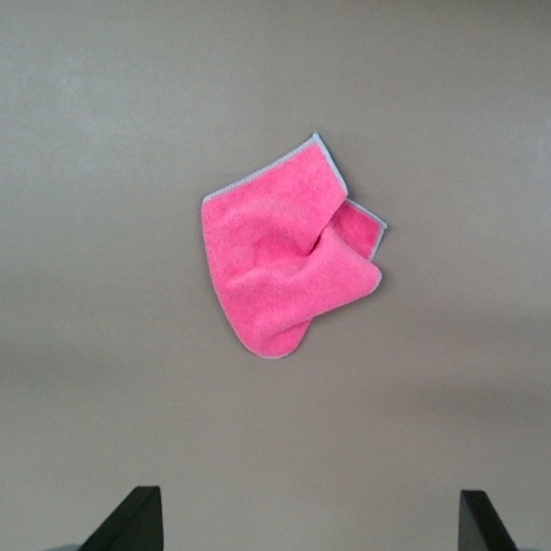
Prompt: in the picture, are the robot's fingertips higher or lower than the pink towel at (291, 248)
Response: lower

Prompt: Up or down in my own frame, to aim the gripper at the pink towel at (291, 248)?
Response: up

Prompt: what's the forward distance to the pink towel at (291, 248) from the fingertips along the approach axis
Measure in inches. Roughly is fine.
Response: approx. 15 inches

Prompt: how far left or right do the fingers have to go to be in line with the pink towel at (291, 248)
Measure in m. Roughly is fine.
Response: 0.05 metres left

